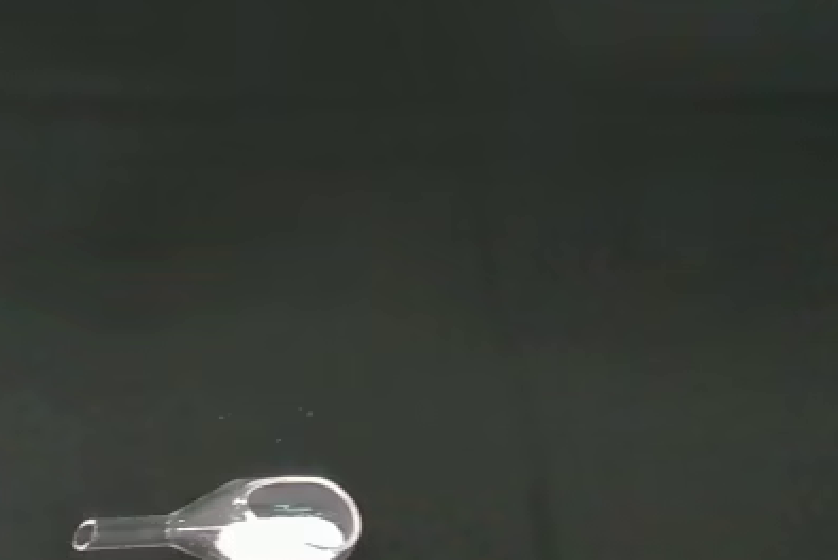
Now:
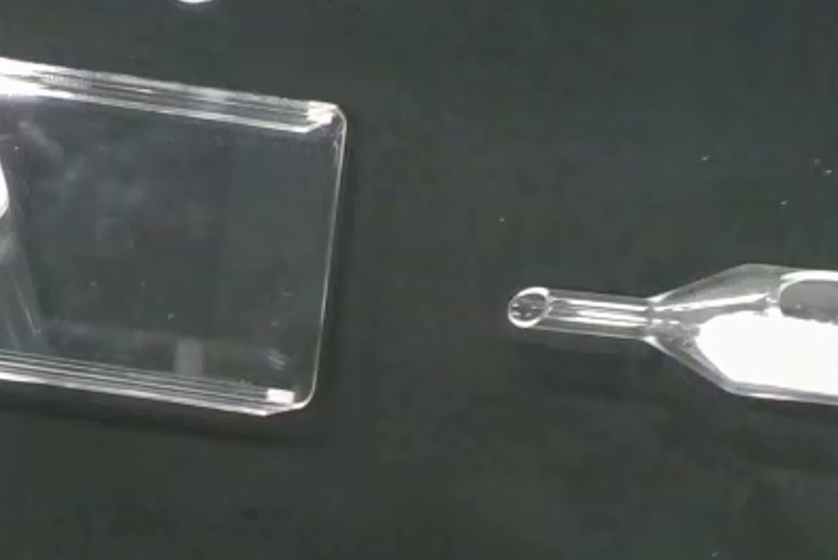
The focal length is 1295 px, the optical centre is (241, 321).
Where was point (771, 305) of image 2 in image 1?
[245, 506]
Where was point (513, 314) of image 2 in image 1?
[75, 542]
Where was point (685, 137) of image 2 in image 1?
[206, 404]
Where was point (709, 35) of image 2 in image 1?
[221, 333]
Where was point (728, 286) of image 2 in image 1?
[221, 497]
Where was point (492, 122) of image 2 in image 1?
[65, 413]
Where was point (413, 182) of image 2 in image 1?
[6, 462]
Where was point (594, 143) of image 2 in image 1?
[140, 417]
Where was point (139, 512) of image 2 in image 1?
out of view
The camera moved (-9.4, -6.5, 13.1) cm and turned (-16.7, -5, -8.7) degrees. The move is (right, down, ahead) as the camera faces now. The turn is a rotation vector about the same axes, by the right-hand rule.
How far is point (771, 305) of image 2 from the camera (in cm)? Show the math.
Same point in image 1: (245, 506)
Lens distortion: small
Corrected for the turn = (245, 506) rotated by (16.7, 5, 8.7) degrees = (359, 134)
Shift in x = 359 - 771 = -412 px
Pixels from centre = 359 - 241 = 118 px
Depth = (focal length * move right - pixels from centre * move ahead) / shift = (1295 * (-9.4) - 118 * 13.1) / (-412) = (-12173 - 1545.8) / (-412) = -13718.8 / (-412) = 33.3 cm
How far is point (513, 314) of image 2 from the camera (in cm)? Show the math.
Same point in image 1: (75, 542)
Lens distortion: small
Corrected for the turn = (75, 542) rotated by (16.7, 5, 8.7) degrees = (187, 144)
Shift in x = 187 - 513 = -326 px
Pixels from centre = 187 - 241 = -54 px
Depth = (focal length * move right - pixels from centre * move ahead) / shift = (1295 * (-9.4) - (-54) * 13.1) / (-326) = (-12173 - (-707.4)) / (-326) = -11465.6 / (-326) = 35.2 cm
